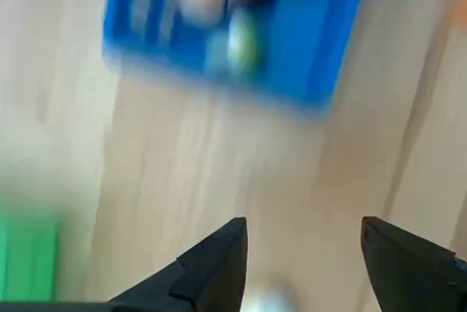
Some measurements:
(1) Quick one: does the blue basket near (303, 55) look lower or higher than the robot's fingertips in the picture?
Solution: higher
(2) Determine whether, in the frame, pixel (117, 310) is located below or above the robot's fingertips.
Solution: below
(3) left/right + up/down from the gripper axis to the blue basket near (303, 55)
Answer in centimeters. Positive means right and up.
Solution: 0.8, 5.9
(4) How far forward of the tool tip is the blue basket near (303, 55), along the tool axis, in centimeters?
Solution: 11.5
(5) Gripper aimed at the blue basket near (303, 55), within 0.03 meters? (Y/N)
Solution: N
